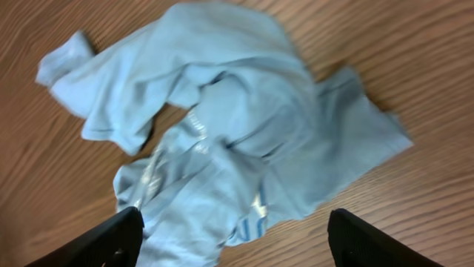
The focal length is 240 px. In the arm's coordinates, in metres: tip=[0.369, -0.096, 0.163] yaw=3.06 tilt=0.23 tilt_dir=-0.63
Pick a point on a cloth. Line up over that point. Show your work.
Cloth: pixel (278, 136)
Where the gripper would land: (265, 125)
Gap right in the picture ≈ 0.013 m
Gap up in the picture ≈ -0.012 m
Picture right, in the arm's axes = (cos(yaw), sin(yaw)) = (cos(3.06), sin(3.06)) = (-0.997, 0.082)
Picture up, in the arm's axes = (-sin(yaw), cos(yaw)) = (-0.082, -0.997)
Move = gap right × picture right + gap up × picture up = 0.013 × (-0.997, 0.082) + (-0.012) × (-0.082, -0.997) = (-0.012, 0.013) m
New position = tip + move = (0.369, -0.096) + (-0.012, 0.013) = (0.357, -0.083) m
Distance to move = √((-0.012)² + 0.013²) = 0.018 m
Lined up before the move (within 0.02 m)? 0.018 < 0.02, so yes
